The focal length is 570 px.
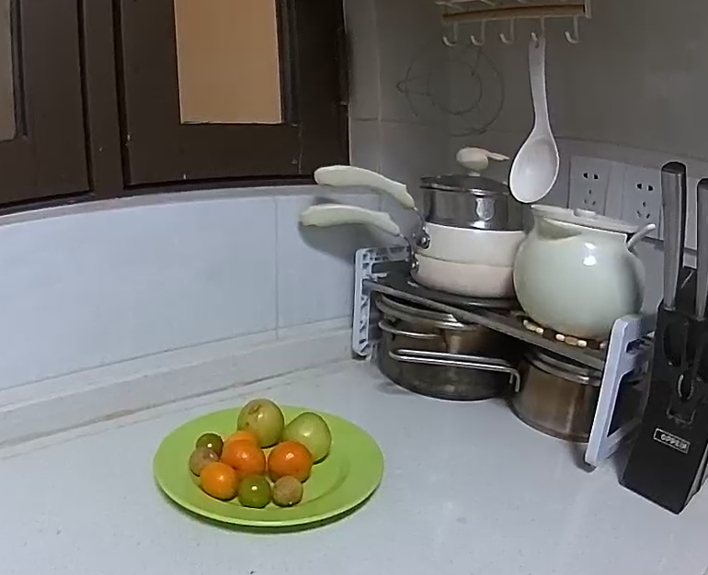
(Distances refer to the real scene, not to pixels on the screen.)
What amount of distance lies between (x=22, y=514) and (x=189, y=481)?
162 millimetres

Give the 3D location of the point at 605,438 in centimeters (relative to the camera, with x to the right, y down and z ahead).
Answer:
(27.8, 14.2, 55.4)

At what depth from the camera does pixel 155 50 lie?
0.655m

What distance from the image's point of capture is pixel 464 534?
452mm

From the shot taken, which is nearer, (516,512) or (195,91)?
(516,512)

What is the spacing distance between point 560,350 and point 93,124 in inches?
23.29

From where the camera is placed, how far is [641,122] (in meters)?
0.671

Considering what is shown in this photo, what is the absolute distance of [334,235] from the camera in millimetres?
807

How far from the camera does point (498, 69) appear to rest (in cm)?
75.3

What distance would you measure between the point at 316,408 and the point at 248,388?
10.4 centimetres

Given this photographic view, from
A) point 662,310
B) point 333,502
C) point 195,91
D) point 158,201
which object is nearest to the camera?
point 333,502

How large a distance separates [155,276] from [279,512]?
0.337m

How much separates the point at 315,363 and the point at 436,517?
372 mm

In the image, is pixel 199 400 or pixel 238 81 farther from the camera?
pixel 238 81

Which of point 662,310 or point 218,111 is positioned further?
point 218,111

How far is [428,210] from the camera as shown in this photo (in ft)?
2.480

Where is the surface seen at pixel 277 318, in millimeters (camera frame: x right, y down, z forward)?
(-105, 42, 770)

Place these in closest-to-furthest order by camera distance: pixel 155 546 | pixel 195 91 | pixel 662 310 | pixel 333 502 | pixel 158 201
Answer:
pixel 155 546 → pixel 333 502 → pixel 662 310 → pixel 158 201 → pixel 195 91

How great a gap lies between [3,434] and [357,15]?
2.534 ft

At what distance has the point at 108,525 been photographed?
16.37 inches

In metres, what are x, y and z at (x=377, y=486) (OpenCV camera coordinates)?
(0.025, 0.175, 0.485)

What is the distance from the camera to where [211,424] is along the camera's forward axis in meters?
0.578

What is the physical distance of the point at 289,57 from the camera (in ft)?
2.608
